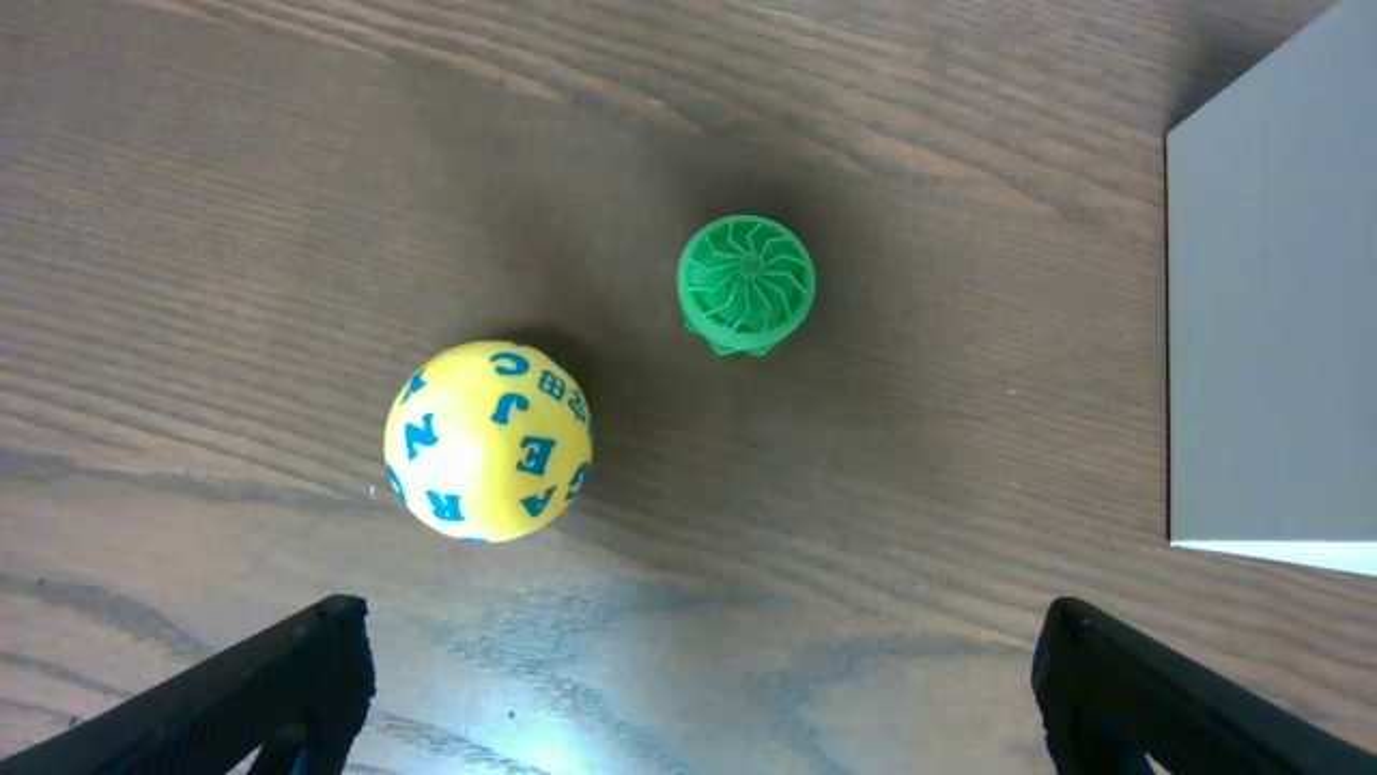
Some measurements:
To close the gap between the green toy @ x=747, y=283 and the yellow ball @ x=489, y=420 by moving only the yellow ball @ x=489, y=420, which way should the arm slide it in the image, left or right?
Right
With x set to the yellow ball @ x=489, y=420's center column, would img[:, x:] contain the green toy @ x=747, y=283's center?
Yes
If pixels are streamed from the bottom row upward, does the green toy @ x=747, y=283 arrive before the yellow ball @ x=489, y=420?
No
In a coordinate system for this image where y increases upward, would the yellow ball @ x=489, y=420 get a higher y value than the green toy @ x=747, y=283?
No
